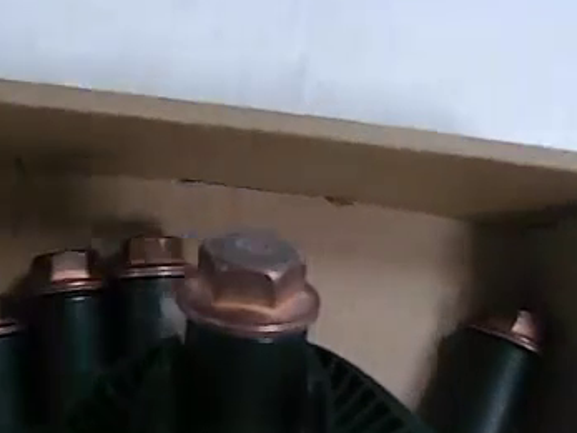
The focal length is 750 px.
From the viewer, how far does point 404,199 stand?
0.18 metres

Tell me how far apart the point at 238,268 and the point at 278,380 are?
0.02 meters

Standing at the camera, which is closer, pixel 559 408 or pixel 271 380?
pixel 271 380

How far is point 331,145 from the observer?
146 mm

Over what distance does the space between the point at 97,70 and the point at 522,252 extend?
0.392 ft

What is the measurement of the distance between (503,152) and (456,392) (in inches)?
2.60

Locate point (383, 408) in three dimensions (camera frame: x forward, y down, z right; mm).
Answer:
(111, 29, 14)

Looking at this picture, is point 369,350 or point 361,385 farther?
point 369,350

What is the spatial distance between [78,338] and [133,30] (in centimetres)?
8.2

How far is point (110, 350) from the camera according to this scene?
164 mm

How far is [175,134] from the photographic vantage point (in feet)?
0.48

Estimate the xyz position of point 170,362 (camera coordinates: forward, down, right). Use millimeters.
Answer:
(124, 24, -20)

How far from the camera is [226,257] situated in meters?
0.11

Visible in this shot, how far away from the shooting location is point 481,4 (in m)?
0.21

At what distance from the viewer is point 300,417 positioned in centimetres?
12.3

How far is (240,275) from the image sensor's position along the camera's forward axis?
0.368 ft

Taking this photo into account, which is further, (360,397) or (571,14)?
(571,14)
